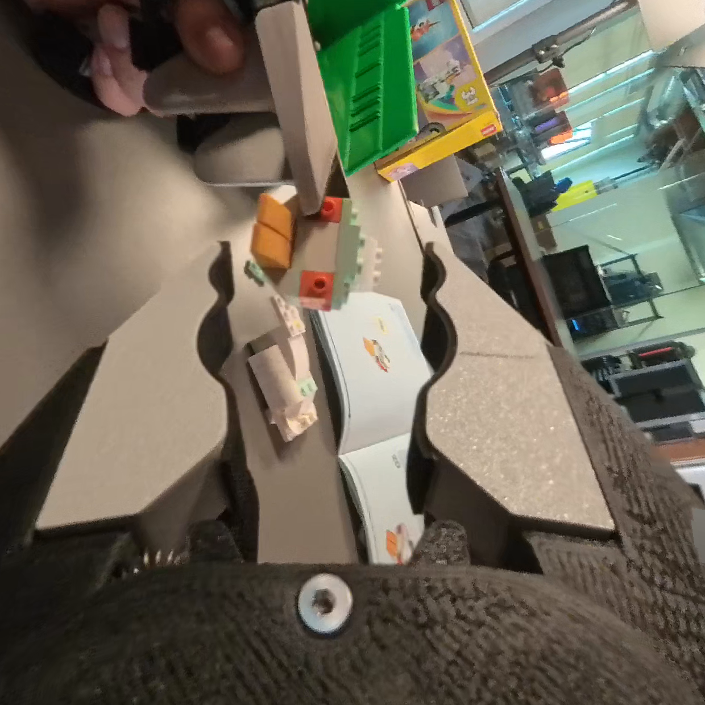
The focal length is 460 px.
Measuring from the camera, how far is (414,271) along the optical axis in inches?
21.07

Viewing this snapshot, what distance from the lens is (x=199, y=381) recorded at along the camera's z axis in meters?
0.084

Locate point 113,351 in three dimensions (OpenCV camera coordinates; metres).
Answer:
(-0.048, -0.001, 0.090)

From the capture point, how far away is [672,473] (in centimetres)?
7.4

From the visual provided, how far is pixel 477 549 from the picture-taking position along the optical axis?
0.075 m

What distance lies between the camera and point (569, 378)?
0.289 feet

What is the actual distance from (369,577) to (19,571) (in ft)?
0.142

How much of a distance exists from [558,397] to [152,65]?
166 mm

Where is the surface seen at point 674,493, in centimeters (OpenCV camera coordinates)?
(4.5, 1.9, 7.1)

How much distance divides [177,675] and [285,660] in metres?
0.011

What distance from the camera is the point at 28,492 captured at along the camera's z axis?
0.220 ft

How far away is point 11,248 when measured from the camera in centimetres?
15.1

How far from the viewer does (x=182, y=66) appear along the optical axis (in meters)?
0.139

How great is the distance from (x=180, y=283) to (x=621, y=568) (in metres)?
0.098

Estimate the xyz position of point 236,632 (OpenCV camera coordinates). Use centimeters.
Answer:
(-1.2, 2.8, 5.2)

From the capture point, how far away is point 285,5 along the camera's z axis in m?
0.122
